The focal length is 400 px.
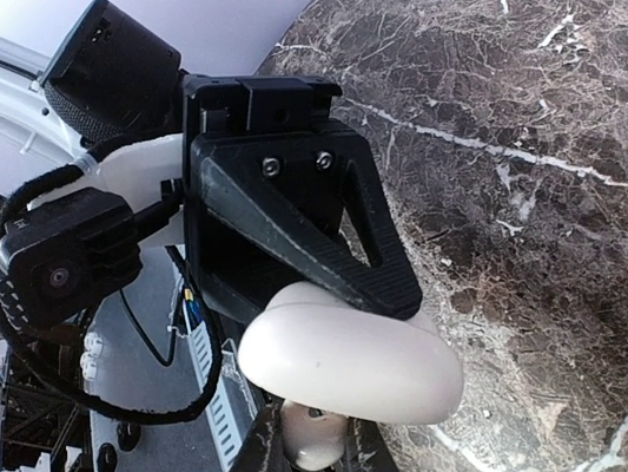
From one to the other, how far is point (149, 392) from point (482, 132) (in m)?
0.47

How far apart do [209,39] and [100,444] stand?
67.2cm

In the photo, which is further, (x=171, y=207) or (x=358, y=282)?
(x=171, y=207)

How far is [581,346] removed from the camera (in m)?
0.17

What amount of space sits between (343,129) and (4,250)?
12.8 cm

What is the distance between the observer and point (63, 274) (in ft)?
0.37

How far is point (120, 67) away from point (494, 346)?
239mm

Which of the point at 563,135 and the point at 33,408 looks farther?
the point at 33,408

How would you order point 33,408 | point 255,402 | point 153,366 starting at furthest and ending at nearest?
point 33,408
point 153,366
point 255,402

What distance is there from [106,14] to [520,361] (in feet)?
0.89

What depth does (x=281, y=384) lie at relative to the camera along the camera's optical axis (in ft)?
0.26

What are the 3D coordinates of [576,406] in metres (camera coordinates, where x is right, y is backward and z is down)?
(0.128, -0.157, 0.084)

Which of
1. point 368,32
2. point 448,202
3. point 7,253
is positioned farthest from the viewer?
point 368,32

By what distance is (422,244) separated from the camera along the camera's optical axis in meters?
0.26

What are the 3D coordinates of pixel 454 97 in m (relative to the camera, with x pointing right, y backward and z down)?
(0.107, -0.282, -0.104)

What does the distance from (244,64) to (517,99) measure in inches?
19.37

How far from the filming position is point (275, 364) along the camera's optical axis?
8.1cm

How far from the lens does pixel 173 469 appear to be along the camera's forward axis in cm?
36.8

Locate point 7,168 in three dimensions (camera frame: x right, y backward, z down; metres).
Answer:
(-0.521, -0.543, -0.110)

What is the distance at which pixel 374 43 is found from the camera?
15.06 inches

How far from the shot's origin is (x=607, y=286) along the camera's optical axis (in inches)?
6.52

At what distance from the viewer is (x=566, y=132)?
0.21 metres

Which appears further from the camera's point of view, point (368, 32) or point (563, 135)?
point (368, 32)
